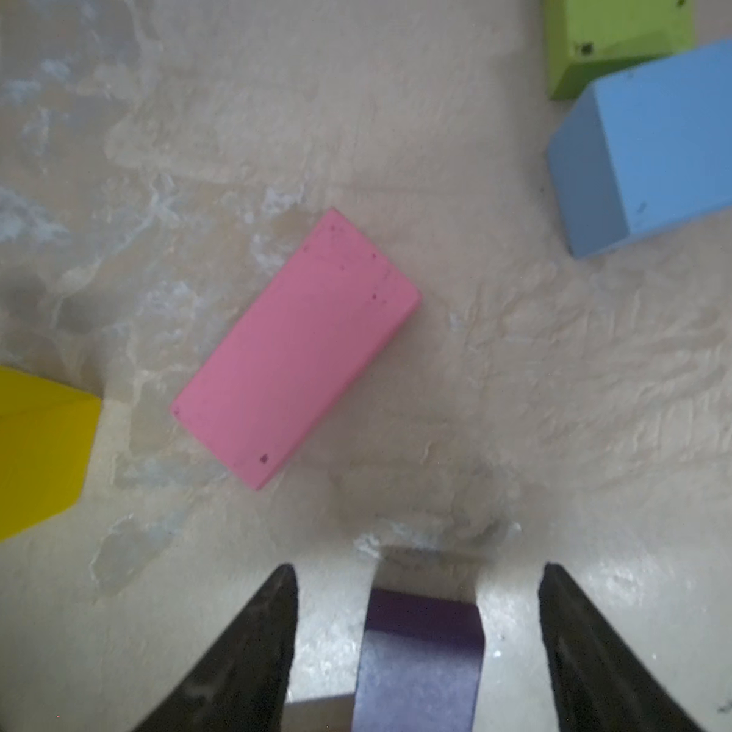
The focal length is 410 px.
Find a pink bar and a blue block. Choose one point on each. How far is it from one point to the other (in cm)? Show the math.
Pink bar: pixel (335, 303), depth ≈ 9.8 cm
Blue block: pixel (656, 146), depth ≈ 8.2 cm
Difference across the image ≈ 7.3 cm
Depth difference = 9.8 - 8.2 = 1.6 cm
Distance = √(difference across the image² + depth difference²) = √(7.3² + 1.6²) = 7.5 cm
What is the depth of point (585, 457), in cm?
11.6
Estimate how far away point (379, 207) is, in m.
0.112
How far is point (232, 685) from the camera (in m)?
0.067
